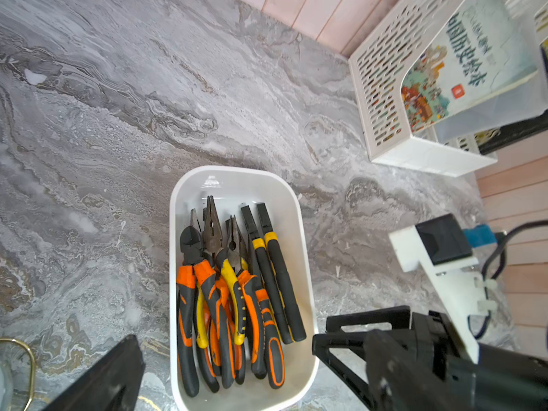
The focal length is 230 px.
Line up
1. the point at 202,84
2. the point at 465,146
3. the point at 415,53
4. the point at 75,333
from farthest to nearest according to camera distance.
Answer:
1. the point at 465,146
2. the point at 415,53
3. the point at 202,84
4. the point at 75,333

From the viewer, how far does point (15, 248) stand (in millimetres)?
208

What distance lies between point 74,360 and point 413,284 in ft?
1.730

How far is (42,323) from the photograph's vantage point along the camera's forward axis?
203 mm

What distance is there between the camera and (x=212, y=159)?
1.106ft

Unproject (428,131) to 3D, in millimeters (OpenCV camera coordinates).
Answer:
(309, -139, 500)

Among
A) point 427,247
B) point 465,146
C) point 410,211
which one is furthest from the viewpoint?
point 465,146

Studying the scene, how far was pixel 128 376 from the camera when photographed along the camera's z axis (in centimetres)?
7.4

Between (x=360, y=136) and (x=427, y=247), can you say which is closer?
(x=427, y=247)

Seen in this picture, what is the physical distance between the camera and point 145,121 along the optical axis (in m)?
0.306

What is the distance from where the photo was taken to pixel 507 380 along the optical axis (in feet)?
0.515

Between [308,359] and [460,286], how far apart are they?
16.1cm

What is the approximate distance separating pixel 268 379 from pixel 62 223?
0.891ft

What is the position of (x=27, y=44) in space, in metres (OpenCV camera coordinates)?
(-0.306, -0.188, 0.263)

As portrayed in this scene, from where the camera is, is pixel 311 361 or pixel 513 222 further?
pixel 513 222

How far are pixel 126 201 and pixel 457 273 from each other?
0.330 metres

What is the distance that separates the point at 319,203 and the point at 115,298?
31.9 cm

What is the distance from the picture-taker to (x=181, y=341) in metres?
0.210

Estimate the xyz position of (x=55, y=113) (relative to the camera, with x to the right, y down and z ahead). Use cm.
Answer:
(-26.4, -10.5, 25.7)

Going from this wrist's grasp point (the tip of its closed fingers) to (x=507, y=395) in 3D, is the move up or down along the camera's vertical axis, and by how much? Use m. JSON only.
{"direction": "down", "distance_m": 0.059}

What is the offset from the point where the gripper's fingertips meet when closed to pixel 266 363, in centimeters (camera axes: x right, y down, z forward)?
(0.1, 10.1, 14.2)

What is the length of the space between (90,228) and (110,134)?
4.57 inches

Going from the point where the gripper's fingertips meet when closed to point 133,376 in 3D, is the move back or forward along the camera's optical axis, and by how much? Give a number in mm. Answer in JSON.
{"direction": "back", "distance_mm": 17}

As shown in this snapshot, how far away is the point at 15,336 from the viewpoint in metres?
0.191

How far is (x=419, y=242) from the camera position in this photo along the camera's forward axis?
0.182 m

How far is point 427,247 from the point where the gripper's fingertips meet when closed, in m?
0.150
